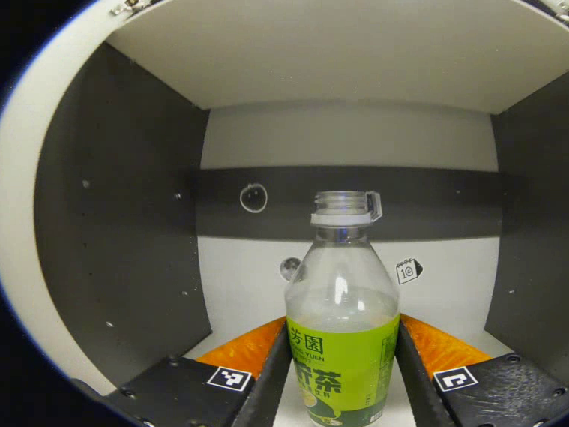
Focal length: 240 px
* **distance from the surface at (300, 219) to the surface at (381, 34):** 0.276 m.
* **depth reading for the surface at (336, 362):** 0.088 m.
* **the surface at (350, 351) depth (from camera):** 0.087 m.
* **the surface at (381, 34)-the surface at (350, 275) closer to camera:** The surface at (350, 275).
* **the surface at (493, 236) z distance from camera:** 0.275 m.
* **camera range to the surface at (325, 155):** 0.325 m.
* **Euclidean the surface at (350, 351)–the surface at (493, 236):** 0.353 m.
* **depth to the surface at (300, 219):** 0.334 m.
